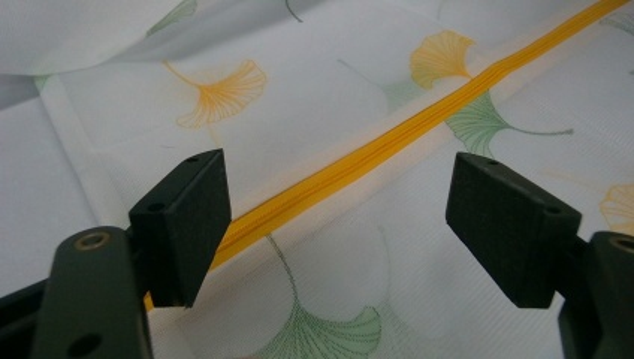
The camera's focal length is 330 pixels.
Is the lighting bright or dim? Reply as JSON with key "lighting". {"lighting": "dim"}
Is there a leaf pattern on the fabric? Yes, green and yellow leaves.
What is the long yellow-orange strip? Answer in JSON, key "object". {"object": "zipper"}
Give me the range from the camera to the zip at (374, 153). No need to be exact. Reply in plain English. Depth: 16 cm.
